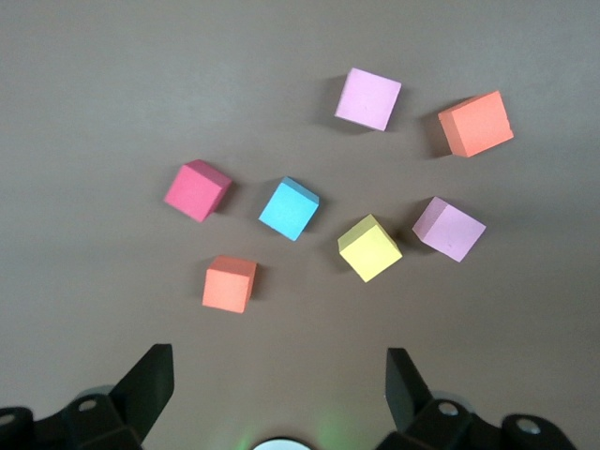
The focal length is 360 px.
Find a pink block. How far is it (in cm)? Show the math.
Location: (199, 187)
Opposite edges: (183, 212), (211, 167)
Span in the image = √((211 − 183)² + (212 − 167)²) = 53 px
True span ≈ 7.5 cm
Distance = focal length × true span ÷ span in the image = 360 × 7.5 ÷ 53 = 50.9 cm
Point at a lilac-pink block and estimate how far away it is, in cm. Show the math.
Location: (444, 227)
Opposite edges: (422, 215), (472, 245)
Span in the image = √((472 − 422)² + (245 − 215)²) = 58 px
True span ≈ 7.8 cm
Distance = focal length × true span ÷ span in the image = 360 × 7.8 ÷ 58 = 48.4 cm
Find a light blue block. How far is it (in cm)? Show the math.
Location: (292, 205)
Opposite edges: (271, 196), (308, 220)
Span in the image = √((308 − 271)² + (220 − 196)²) = 44 px
True span ≈ 5.9 cm
Distance = focal length × true span ÷ span in the image = 360 × 5.9 ÷ 44 = 48.3 cm
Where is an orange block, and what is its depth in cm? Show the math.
Location: (475, 126)
Opposite edges: (467, 100), (486, 149)
Span in the image = √((486 − 467)² + (149 − 100)²) = 53 px
True span ≈ 6.6 cm
Distance = focal length × true span ÷ span in the image = 360 × 6.6 ÷ 53 = 44.8 cm
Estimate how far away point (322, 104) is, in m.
0.51
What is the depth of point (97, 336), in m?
0.63
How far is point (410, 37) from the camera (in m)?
0.48
